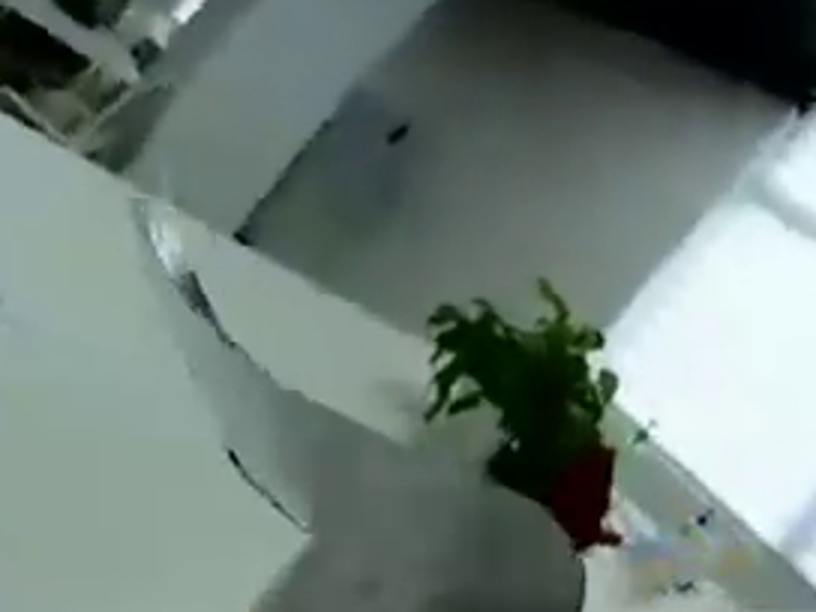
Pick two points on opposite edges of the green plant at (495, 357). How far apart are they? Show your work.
True size ≈ 37.9 cm
Endpoints: (442, 307), (593, 449)
Size in the image = sqrt((593 - 442)^2 + (449 - 307)^2) = 207 px
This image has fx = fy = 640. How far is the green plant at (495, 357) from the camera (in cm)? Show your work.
Depth = focal length * true size / size in the image = 640 * 37.9 / 207 = 117.2 cm
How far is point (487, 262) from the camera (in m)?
3.061
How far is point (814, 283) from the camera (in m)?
2.332
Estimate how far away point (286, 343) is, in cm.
101.0
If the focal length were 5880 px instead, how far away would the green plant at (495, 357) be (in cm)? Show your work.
Depth = focal length * true size / size in the image = 5880 * 37.9 / 207 = 1076.6 cm
